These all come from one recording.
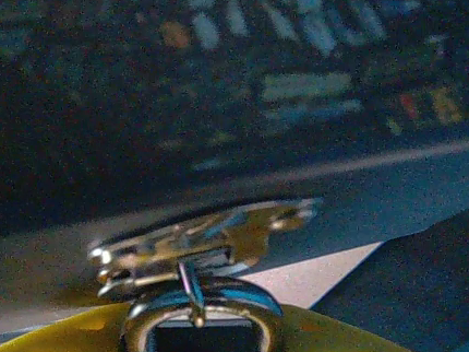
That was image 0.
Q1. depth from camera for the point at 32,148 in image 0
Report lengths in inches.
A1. ~1.9 inches

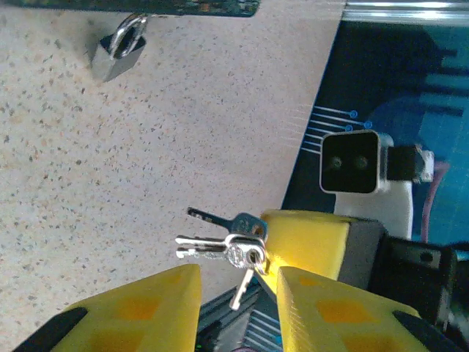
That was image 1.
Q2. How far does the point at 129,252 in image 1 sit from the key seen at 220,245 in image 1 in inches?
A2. ~7.1 inches

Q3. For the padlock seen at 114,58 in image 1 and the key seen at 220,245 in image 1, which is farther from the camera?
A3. the padlock

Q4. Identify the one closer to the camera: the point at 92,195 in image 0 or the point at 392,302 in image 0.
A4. the point at 92,195 in image 0

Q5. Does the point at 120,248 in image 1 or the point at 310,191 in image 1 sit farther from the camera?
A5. the point at 310,191 in image 1

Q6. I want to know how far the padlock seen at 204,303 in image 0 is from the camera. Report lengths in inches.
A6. ~2.7 inches

